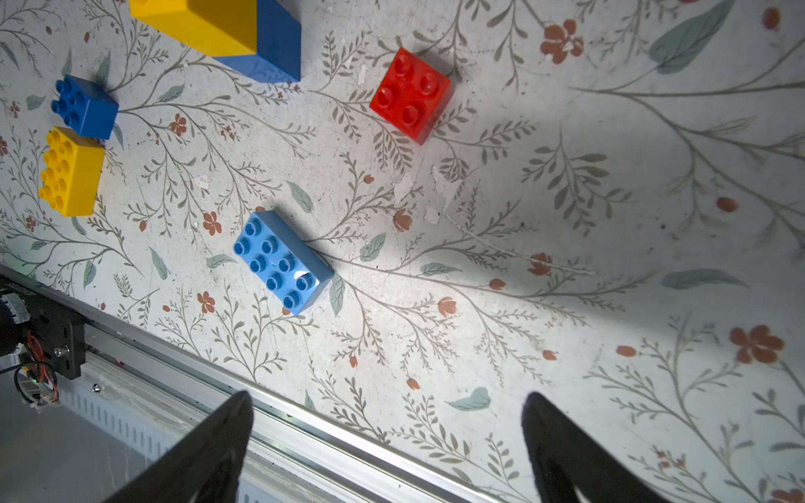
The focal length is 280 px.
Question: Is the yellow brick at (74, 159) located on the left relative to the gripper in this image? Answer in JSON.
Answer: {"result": true}

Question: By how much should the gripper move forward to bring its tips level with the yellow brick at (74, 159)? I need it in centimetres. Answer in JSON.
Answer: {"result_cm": 17.1}

